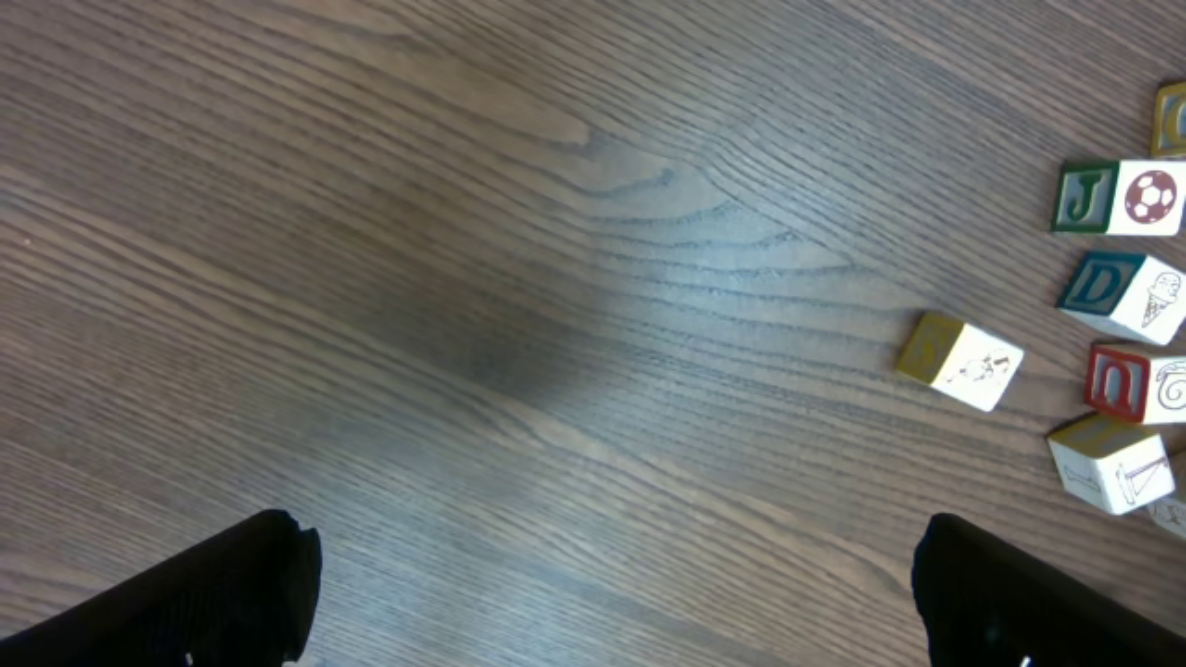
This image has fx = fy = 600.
**In a frame centered on the animal cube located at (957,358) with image x pointing right, is the x coordinate of the red-faced cube located at (1135,377) negative or positive? Format: JSON**
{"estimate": "positive"}

**If I stand where the camera is, which way do I move my hand to go from the animal cube located at (957,358) to the red-faced cube located at (1135,377), left or right? Format: JSON**
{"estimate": "right"}

